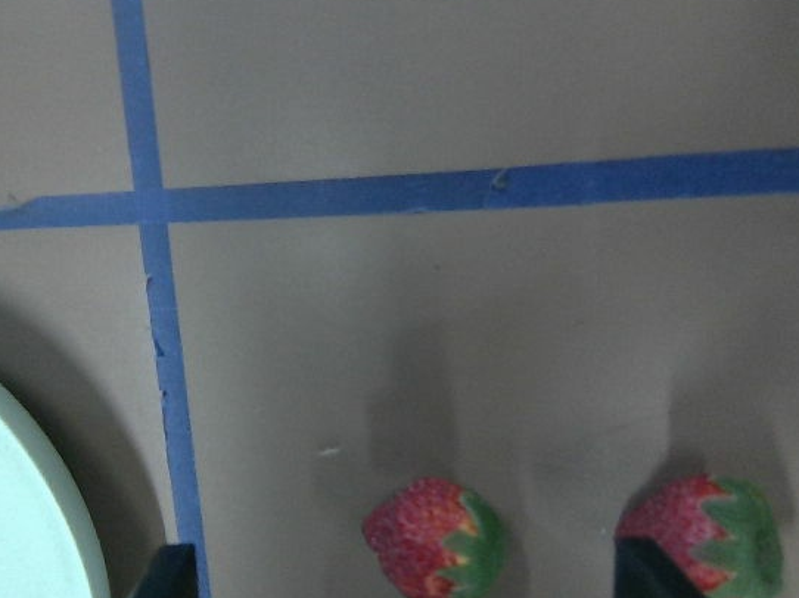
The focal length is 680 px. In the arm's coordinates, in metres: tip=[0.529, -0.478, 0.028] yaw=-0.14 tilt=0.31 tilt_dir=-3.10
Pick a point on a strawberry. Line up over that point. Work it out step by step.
Strawberry: pixel (434, 535)
Spot straight below the gripper: (408, 543)
Offset right in the image ≈ 0.007 m
Offset up in the image ≈ 0.003 m
Image right, in the arm's axes = (cos(yaw), sin(yaw)) = (cos(-0.14), sin(-0.14)) = (0.990, -0.140)
Image up, in the arm's axes = (-sin(yaw), cos(yaw)) = (0.140, 0.990)
Move = offset right × image right + offset up × image up = 0.007 × (0.990, -0.140) + 0.003 × (0.140, 0.990) = (0.007, 0.002) m
Target = tip + move = (0.529, -0.478) + (0.007, 0.002) = (0.536, -0.476) m
Distance to move = √(0.007² + 0.002²) = 0.007 m
Lined up before the move (within 0.02 m)? 0.007 < 0.02, so yes
